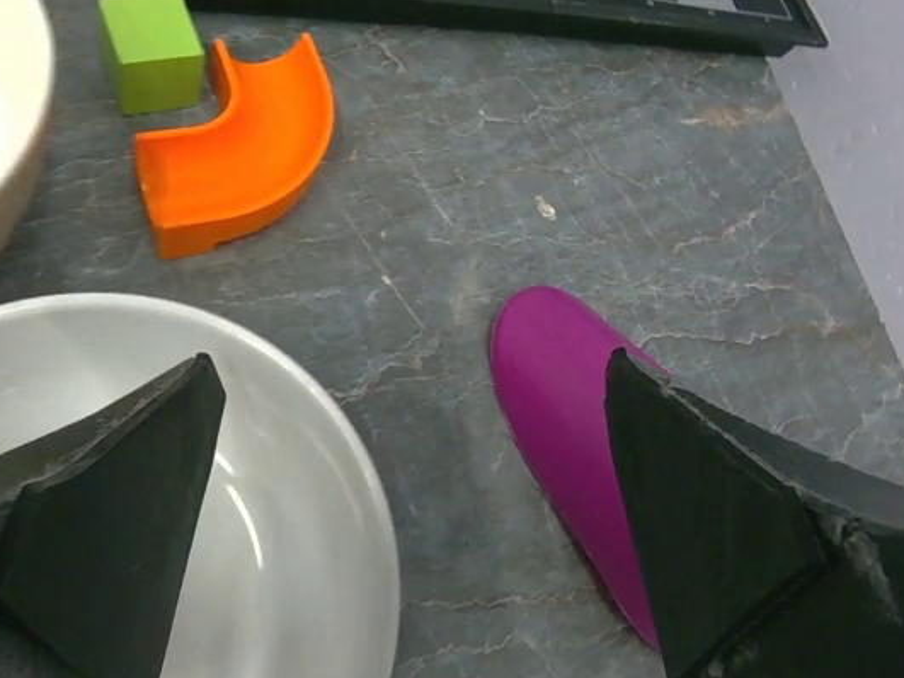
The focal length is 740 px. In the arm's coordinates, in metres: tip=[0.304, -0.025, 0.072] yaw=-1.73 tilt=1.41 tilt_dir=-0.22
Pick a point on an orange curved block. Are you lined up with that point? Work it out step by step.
Orange curved block: pixel (232, 150)
Going straight down, the gripper lands at: (338, 457)
Gap right in the picture ≈ -0.040 m
Gap up in the picture ≈ 0.084 m
Picture right, in the arm's axes = (cos(yaw), sin(yaw)) = (cos(-1.73), sin(-1.73)) = (-0.159, -0.987)
Picture up, in the arm's axes = (-sin(yaw), cos(yaw)) = (0.987, -0.159)
Move = gap right * picture right + gap up * picture up = -0.040 * (-0.159, -0.987) + 0.084 * (0.987, -0.159) = (0.089, 0.026) m
Goal = tip + move = (0.304, -0.025) + (0.089, 0.026) = (0.393, 0.001) m
Distance to move = sqrt(0.089^2 + 0.026^2) = 0.093 m
Lined up (within 0.02 m)? 0.093 >= 0.02, so no
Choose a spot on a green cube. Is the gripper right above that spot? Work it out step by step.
Green cube: pixel (152, 51)
Going straight down, the gripper lands at: (338, 457)
Gap right in the picture ≈ -0.066 m
Gap up in the picture ≈ 0.105 m
Picture right, in the arm's axes = (cos(yaw), sin(yaw)) = (cos(-1.73), sin(-1.73)) = (-0.159, -0.987)
Picture up, in the arm's axes = (-sin(yaw), cos(yaw)) = (0.987, -0.159)
Move = gap right * picture right + gap up * picture up = -0.066 * (-0.159, -0.987) + 0.105 * (0.987, -0.159) = (0.114, 0.048) m
Goal = tip + move = (0.304, -0.025) + (0.114, 0.048) = (0.418, 0.023) m
Distance to move = sqrt(0.114^2 + 0.048^2) = 0.124 m
Lined up (within 0.02 m)? 0.124 >= 0.02, so no
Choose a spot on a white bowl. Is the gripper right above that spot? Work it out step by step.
White bowl: pixel (297, 523)
Going straight down, the gripper lands at: (338, 457)
Gap right in the picture ≈ -0.013 m
Gap up in the picture ≈ -0.023 m
Picture right, in the arm's axes = (cos(yaw), sin(yaw)) = (cos(-1.73), sin(-1.73)) = (-0.159, -0.987)
Picture up, in the arm's axes = (-sin(yaw), cos(yaw)) = (0.987, -0.159)
Move = gap right * picture right + gap up * picture up = -0.013 * (-0.159, -0.987) + (-0.023) * (0.987, -0.159) = (-0.021, 0.016) m
Goal = tip + move = (0.304, -0.025) + (-0.021, 0.016) = (0.283, -0.009) m
Distance to move = sqrt((-0.021)^2 + 0.016^2) = 0.026 m
Lined up (within 0.02 m)? 0.026 >= 0.02, so no
